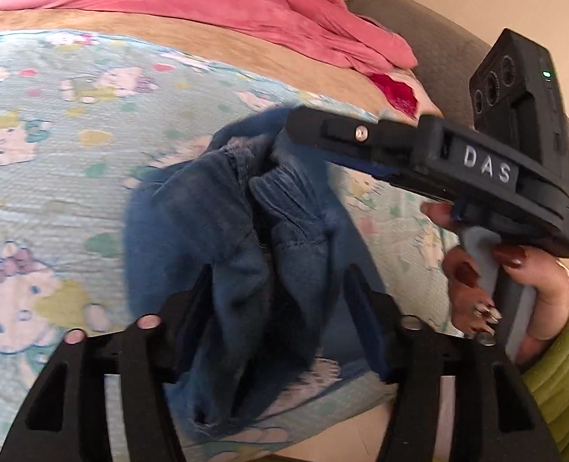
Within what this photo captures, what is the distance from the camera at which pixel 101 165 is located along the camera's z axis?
0.628ft

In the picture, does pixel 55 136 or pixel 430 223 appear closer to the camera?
pixel 55 136

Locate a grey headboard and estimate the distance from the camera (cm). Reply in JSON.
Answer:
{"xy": [446, 41], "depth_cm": 100.4}

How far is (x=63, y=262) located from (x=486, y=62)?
0.318 meters

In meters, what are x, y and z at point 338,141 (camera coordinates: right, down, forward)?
(0.024, -0.039, 0.113)

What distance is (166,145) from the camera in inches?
9.41

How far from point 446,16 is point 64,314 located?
2092 millimetres

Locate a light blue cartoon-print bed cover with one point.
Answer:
(28, 172)

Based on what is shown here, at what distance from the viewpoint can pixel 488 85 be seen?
0.119 m

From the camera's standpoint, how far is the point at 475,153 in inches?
2.80

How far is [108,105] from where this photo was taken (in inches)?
9.01

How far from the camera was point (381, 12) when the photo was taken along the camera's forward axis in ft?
4.204

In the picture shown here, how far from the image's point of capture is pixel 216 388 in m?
0.113

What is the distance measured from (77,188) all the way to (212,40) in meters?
0.491

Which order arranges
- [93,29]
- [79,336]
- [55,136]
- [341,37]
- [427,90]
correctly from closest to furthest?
[79,336] → [55,136] → [93,29] → [341,37] → [427,90]

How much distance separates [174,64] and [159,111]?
5.44 inches

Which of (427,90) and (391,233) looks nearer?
(391,233)

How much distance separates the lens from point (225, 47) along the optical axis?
47.0 cm

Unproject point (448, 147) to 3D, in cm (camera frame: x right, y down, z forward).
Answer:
(5.5, -2.7, 7.5)
